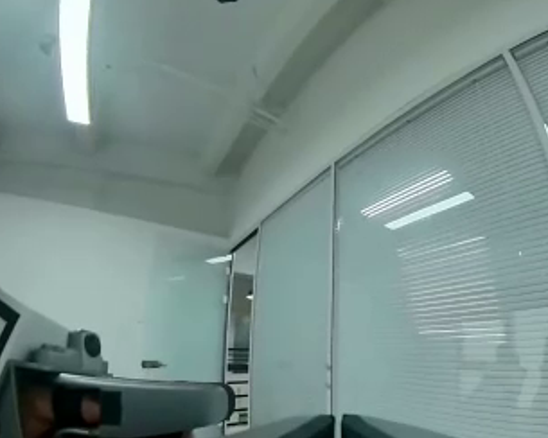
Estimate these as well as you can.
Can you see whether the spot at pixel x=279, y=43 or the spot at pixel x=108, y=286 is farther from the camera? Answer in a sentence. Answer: Ranking the spot at pixel x=279, y=43 and the spot at pixel x=108, y=286 by depth, the farther comes out as the spot at pixel x=108, y=286.
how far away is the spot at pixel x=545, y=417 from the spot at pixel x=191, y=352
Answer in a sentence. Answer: From the spot at pixel x=191, y=352 to the spot at pixel x=545, y=417 it is 9.5 ft.
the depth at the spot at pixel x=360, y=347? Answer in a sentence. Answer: From the viewpoint of this photo, the spot at pixel x=360, y=347 is 3.4 ft away.
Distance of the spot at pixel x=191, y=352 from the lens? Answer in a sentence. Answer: Relative to the camera, the spot at pixel x=191, y=352 sits at a depth of 8.6 ft.
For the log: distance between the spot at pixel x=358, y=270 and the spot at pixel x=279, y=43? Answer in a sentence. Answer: Between the spot at pixel x=358, y=270 and the spot at pixel x=279, y=43, the distance is 5.8 ft.
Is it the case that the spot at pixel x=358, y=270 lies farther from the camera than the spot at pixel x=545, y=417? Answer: yes
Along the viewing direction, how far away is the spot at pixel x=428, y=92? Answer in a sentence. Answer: The camera's distance to the spot at pixel x=428, y=92 comes out to 3.6 ft.
